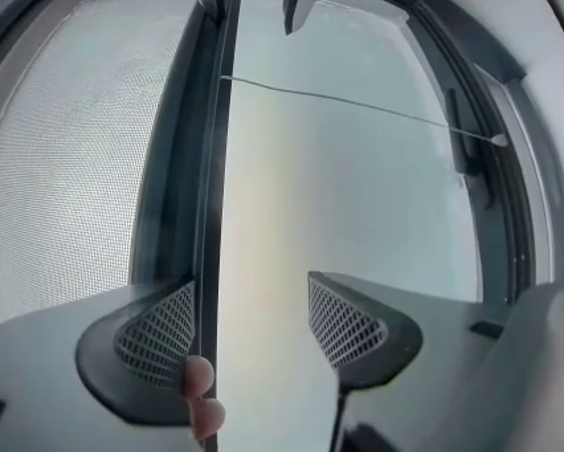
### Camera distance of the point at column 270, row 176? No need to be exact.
approx. 19 centimeters

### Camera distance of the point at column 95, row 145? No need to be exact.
approx. 14 centimeters

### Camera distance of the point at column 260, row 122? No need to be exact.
approx. 19 centimeters

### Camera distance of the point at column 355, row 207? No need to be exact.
approx. 21 centimeters

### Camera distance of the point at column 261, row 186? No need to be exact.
approx. 18 centimeters

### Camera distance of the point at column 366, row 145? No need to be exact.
approx. 22 centimeters

